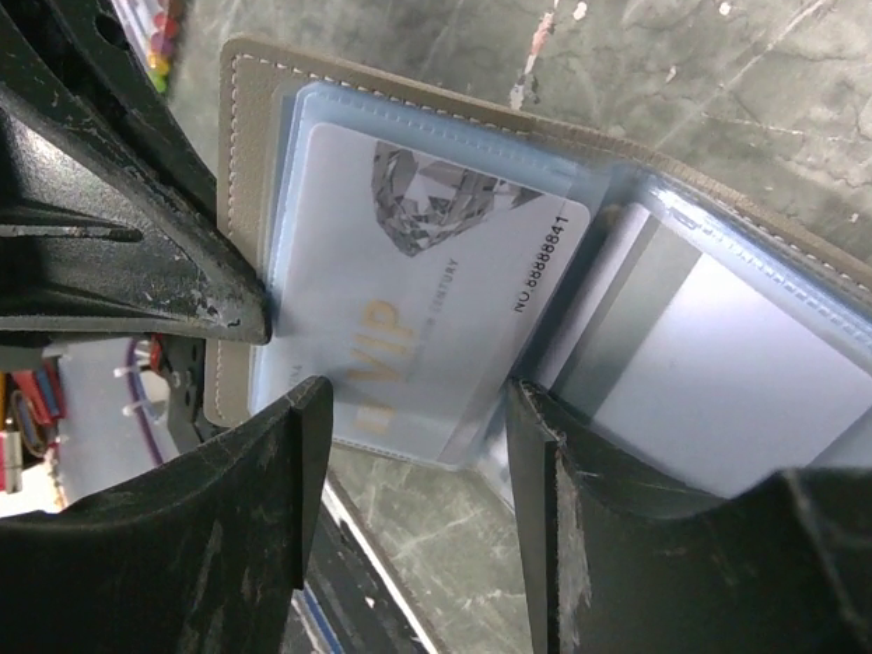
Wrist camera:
If only the left half of the picture were blacked out, would the card holder seen at (268, 72) be mostly blacked out too?
yes
To get the card holder seen at (268, 72) out of the picture by the shortest sideways route, do I slide it right or left?
left
